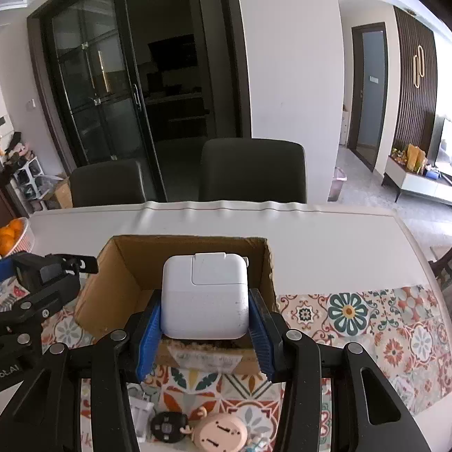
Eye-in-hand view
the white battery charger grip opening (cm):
4.2
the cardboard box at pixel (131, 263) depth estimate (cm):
34.6
